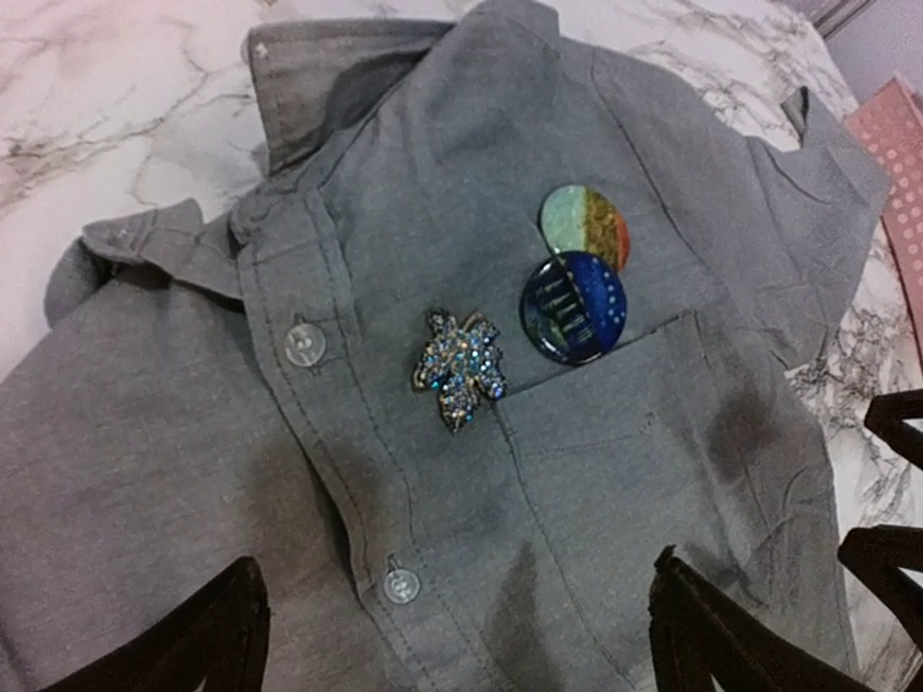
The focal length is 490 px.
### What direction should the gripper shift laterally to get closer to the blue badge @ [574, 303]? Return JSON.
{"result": "right"}

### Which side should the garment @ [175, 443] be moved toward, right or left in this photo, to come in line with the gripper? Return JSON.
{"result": "right"}

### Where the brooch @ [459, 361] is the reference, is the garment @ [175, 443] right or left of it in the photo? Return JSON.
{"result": "left"}

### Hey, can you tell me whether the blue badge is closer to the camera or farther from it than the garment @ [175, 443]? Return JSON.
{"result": "farther"}

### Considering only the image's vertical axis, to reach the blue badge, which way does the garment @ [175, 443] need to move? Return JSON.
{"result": "up"}

